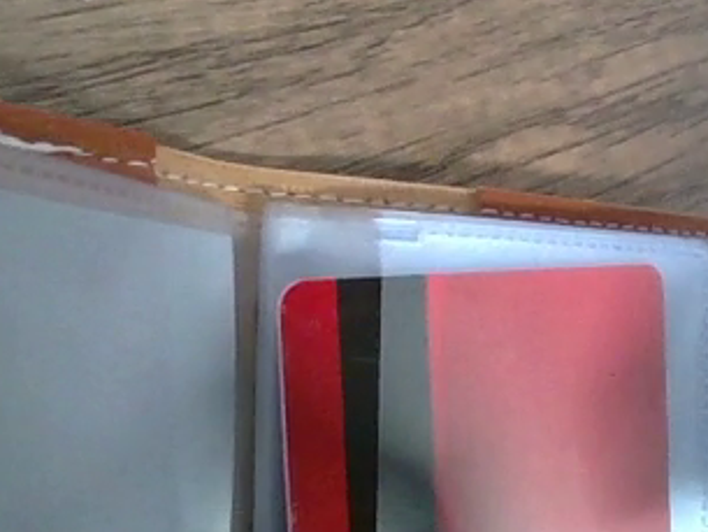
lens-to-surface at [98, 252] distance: 94 mm
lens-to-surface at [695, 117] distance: 137 mm
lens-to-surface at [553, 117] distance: 124 mm
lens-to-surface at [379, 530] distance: 104 mm
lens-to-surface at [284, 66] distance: 106 mm
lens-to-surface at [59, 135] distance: 93 mm
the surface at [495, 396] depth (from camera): 113 mm
